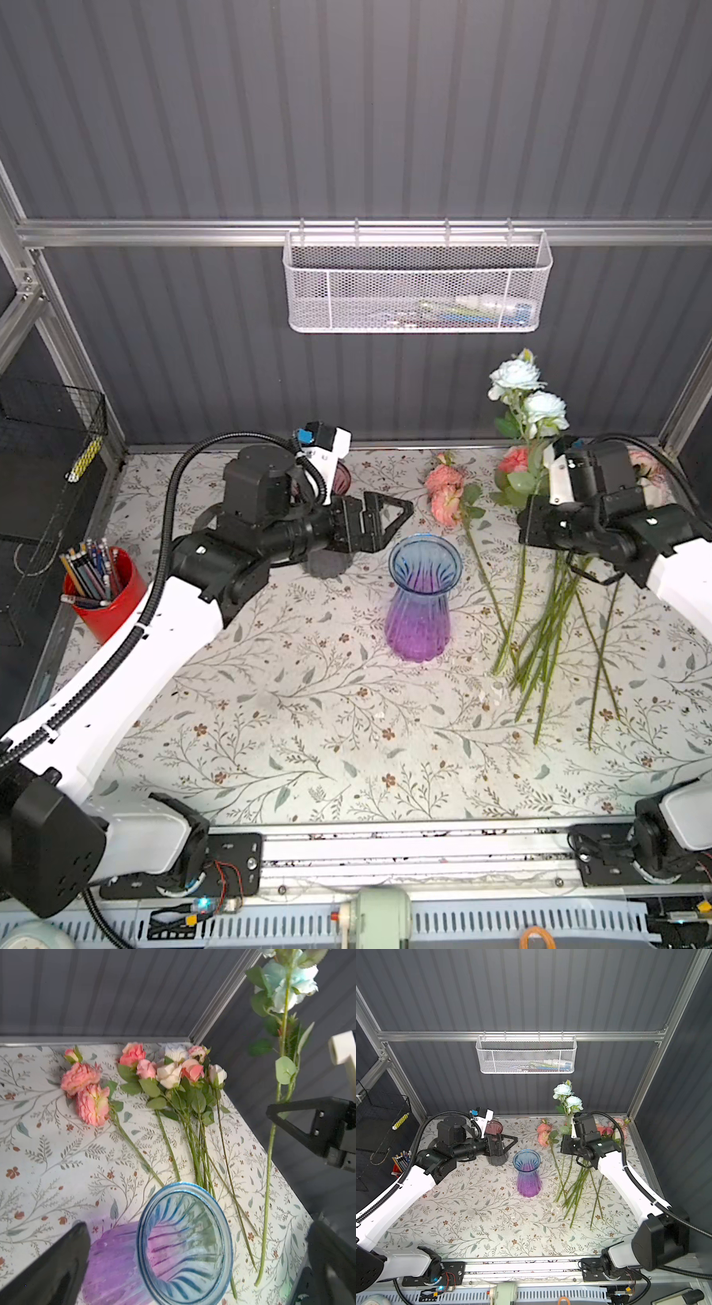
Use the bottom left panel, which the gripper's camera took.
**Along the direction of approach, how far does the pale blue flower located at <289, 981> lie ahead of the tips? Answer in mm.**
212

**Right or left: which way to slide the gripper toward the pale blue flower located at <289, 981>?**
right

